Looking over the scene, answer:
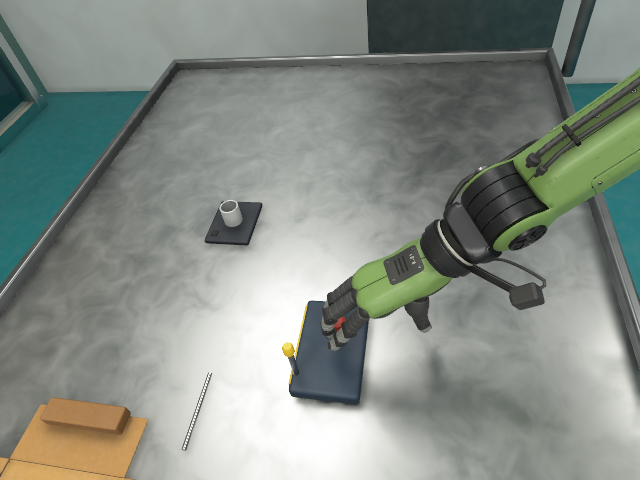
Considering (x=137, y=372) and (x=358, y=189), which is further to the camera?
(x=358, y=189)

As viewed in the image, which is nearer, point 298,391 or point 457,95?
point 298,391

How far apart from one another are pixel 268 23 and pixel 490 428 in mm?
2486

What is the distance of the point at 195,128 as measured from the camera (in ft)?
3.419

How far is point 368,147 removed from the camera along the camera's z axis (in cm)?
92.2

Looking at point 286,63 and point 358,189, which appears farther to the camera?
point 286,63

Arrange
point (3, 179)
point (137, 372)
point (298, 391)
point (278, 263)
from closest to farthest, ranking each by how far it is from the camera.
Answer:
point (298, 391), point (137, 372), point (278, 263), point (3, 179)

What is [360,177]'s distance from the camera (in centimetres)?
86.4

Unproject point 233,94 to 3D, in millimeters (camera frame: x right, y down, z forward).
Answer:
(-211, -355, 1125)

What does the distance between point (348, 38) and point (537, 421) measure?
2377mm

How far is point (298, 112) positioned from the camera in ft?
3.405

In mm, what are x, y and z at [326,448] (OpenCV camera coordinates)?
(8, 246, 544)

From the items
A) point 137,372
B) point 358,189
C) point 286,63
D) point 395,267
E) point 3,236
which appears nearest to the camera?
point 395,267

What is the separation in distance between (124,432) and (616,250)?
0.710 metres

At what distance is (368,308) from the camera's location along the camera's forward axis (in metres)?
0.495

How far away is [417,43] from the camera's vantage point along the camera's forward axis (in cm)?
161.6

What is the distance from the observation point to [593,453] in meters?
0.508

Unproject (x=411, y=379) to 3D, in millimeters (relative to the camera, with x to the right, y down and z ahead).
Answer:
(117, 178, 589)

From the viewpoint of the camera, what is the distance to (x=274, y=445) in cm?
55.3

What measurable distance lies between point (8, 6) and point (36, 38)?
0.203 metres

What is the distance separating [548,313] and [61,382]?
681mm

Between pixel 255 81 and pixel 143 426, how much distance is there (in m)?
0.856

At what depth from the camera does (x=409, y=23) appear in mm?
1570
